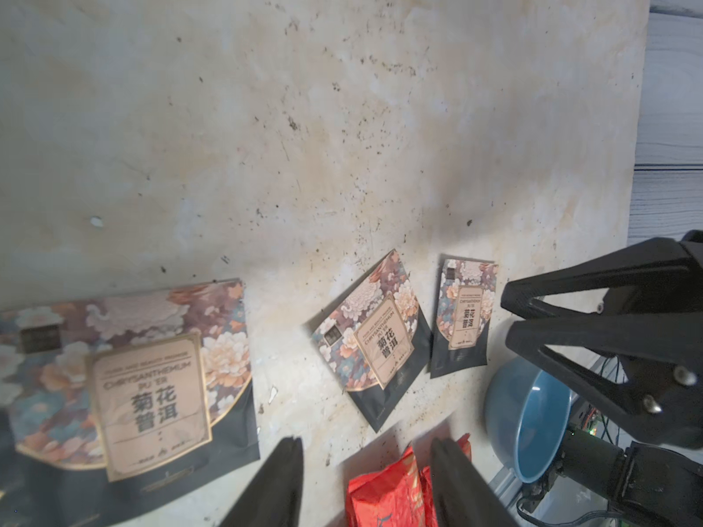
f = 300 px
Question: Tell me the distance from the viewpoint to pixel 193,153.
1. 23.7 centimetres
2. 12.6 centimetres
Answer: 2

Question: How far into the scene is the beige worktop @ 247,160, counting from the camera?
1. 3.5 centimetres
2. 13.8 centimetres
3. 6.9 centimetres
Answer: 2

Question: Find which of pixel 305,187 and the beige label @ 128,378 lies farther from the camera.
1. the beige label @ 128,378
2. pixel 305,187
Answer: 2

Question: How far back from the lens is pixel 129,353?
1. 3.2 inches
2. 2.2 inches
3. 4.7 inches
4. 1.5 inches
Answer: 3

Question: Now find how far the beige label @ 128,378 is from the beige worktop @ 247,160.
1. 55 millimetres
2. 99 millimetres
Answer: 2

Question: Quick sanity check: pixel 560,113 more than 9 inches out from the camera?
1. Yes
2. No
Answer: 1

